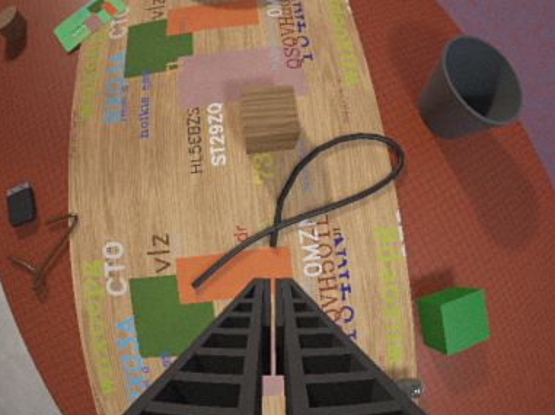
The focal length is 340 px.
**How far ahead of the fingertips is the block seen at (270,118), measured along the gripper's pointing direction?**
0.166 m

